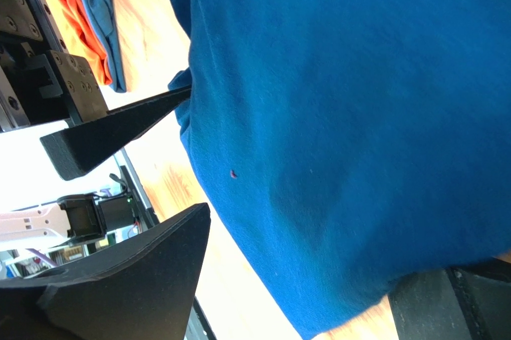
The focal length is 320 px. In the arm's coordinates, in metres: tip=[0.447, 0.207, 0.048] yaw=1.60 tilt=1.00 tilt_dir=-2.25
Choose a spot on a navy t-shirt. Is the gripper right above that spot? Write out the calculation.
Navy t-shirt: at (384, 145)
Going straight down, the gripper lands at: (339, 194)
Gap right in the picture ≈ 0.045 m
Gap up in the picture ≈ 0.037 m
Picture right, in the arm's axes = (cos(yaw), sin(yaw)) = (cos(1.60), sin(1.60)) = (-0.029, 1.000)
Picture up, in the arm's axes = (-sin(yaw), cos(yaw)) = (-1.000, -0.029)
Move = gap right × picture right + gap up × picture up = 0.045 × (-0.029, 1.000) + 0.037 × (-1.000, -0.029) = (-0.038, 0.044) m
Goal = tip + move = (0.447, 0.207) + (-0.038, 0.044) = (0.409, 0.251) m
Length of the move = √((-0.038)² + 0.044²) = 0.058 m
Lined up (within 0.02 m)? 0.058 ≥ 0.02, so no
